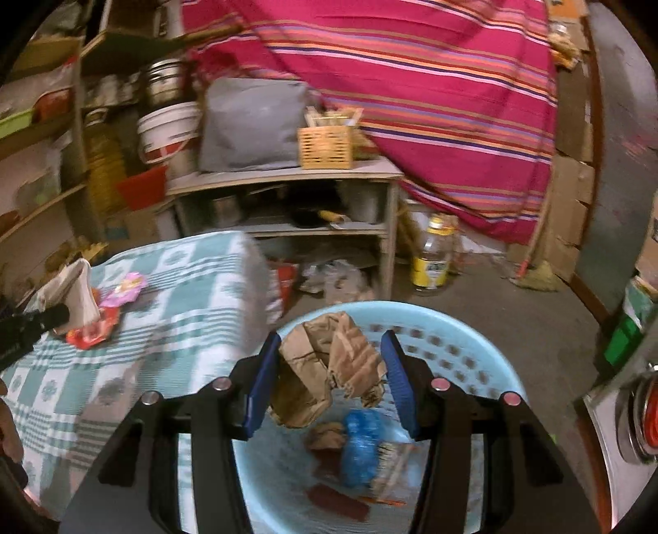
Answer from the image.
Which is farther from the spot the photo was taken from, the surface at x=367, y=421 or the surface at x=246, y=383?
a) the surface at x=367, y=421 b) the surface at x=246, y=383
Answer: a
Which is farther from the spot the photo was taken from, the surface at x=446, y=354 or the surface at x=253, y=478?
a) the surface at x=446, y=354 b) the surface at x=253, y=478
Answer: a
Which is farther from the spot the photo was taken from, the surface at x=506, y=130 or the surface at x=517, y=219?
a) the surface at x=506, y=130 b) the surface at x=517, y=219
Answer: b
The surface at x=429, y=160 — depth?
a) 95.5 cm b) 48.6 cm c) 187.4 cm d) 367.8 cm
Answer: a
